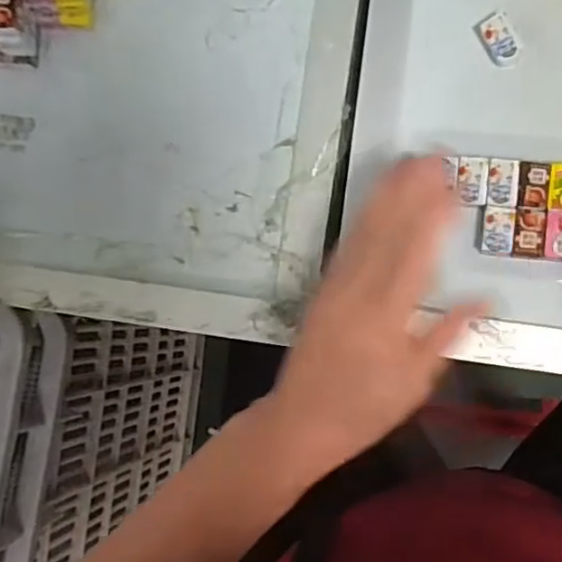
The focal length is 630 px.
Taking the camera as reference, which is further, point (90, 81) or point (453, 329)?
point (90, 81)

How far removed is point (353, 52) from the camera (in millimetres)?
363

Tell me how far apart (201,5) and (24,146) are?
0.136 metres

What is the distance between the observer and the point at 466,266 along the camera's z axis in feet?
1.081

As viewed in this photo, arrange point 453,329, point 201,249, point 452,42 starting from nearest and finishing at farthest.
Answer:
point 453,329 → point 452,42 → point 201,249

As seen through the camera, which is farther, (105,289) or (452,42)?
(105,289)

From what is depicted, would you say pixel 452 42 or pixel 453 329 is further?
pixel 452 42

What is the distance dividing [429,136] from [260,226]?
109 mm

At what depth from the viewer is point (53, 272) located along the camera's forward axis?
0.405 meters

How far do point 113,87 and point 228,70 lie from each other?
0.234ft

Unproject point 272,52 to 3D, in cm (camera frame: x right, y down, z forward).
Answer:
(-0.2, -13.2, 37.3)

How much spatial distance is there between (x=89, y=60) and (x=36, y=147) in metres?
0.061

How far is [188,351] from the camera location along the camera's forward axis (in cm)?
105.7

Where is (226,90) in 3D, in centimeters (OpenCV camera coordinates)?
(-2.8, -11.1, 38.1)

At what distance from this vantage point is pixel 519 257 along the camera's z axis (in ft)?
1.056

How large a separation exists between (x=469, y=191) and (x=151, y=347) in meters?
0.674

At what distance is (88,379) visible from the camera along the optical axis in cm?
80.6

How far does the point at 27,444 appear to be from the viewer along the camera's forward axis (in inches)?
24.23

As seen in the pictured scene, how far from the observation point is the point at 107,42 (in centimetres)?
40.4

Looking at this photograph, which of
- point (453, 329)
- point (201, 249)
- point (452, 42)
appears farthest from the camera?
point (201, 249)

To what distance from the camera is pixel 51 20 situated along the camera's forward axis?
1.330 ft

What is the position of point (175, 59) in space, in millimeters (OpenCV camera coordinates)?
(-58, -132, 394)

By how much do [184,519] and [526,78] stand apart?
0.287 m
